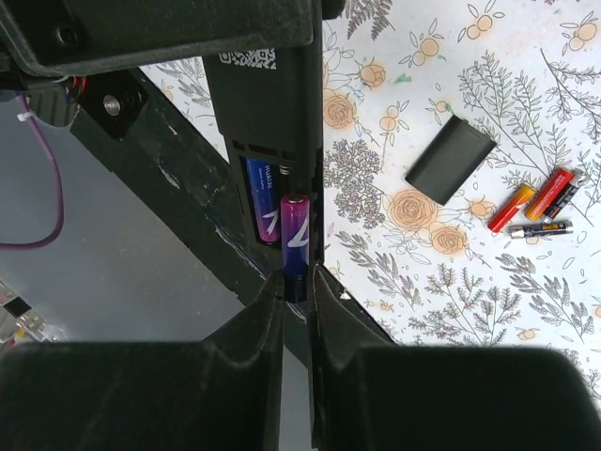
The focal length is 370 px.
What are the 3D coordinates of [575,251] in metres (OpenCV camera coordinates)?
(0.220, 0.017, 0.292)

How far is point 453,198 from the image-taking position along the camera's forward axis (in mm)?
306

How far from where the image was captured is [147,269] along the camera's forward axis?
18.77 inches

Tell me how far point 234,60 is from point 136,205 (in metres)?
0.368

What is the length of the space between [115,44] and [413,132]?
0.237 meters

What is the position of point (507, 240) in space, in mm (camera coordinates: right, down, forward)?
(173, 9, 306)

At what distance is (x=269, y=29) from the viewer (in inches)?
3.50

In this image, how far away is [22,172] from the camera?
472mm

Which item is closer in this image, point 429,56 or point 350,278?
point 429,56

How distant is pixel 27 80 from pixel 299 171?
30.9 cm

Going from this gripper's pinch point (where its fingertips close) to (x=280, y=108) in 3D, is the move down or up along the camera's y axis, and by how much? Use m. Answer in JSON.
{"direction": "up", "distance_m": 0.056}

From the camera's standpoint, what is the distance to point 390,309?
377 millimetres

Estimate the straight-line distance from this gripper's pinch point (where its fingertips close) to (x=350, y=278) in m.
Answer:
0.235

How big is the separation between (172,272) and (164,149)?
0.526ft

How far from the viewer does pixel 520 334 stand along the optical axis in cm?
34.1

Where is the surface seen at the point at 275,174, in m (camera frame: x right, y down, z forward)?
(-0.009, -0.020, 0.135)

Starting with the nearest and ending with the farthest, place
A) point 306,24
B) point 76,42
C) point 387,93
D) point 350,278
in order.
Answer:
point 306,24 → point 76,42 → point 387,93 → point 350,278

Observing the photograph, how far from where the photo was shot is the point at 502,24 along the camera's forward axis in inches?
9.60

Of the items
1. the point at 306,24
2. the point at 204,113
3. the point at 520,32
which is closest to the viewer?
the point at 306,24

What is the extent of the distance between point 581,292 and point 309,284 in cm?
29.6

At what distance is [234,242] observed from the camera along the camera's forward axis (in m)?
0.407

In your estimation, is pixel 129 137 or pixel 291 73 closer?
pixel 291 73

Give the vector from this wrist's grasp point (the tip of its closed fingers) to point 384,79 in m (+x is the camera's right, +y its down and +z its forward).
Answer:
(0.066, -0.135, 0.134)

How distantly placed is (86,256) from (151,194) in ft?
0.580

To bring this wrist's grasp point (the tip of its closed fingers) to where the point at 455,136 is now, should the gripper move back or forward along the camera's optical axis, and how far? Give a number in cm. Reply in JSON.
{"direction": "forward", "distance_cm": 13.1}

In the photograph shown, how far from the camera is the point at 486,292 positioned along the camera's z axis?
0.333 metres

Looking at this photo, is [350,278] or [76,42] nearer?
[76,42]
